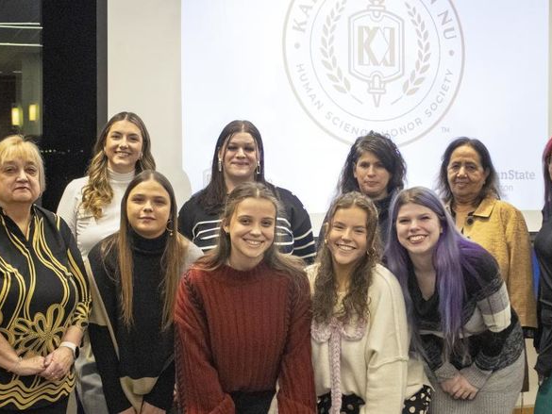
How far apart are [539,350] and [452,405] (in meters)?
0.56

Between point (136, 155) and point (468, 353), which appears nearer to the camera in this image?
point (468, 353)

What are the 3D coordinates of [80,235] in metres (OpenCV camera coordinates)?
(-0.75, 0.11, 2.89)

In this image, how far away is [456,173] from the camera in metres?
2.96

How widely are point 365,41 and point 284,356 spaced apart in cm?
234

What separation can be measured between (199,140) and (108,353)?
1.58 m

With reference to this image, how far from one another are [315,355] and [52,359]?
812mm

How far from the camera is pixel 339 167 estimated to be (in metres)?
4.10

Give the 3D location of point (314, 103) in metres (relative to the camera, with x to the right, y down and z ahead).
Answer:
(0.21, -0.56, 4.07)

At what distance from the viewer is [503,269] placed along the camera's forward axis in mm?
2906

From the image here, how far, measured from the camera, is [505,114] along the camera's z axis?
439cm

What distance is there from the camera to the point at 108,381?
2.46 meters

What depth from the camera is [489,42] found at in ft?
14.3

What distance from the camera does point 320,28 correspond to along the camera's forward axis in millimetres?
4083

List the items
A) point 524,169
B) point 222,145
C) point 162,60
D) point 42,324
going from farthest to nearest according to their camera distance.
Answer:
point 524,169 → point 162,60 → point 222,145 → point 42,324

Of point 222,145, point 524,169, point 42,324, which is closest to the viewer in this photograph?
point 42,324

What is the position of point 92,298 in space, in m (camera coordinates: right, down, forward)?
(-0.61, 0.30, 2.51)

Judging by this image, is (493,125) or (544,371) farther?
(493,125)

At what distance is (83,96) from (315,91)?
3.99 ft

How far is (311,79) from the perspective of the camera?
406 centimetres

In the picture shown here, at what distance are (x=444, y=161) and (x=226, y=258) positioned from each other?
3.67ft

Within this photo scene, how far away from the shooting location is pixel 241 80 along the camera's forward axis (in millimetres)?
3885
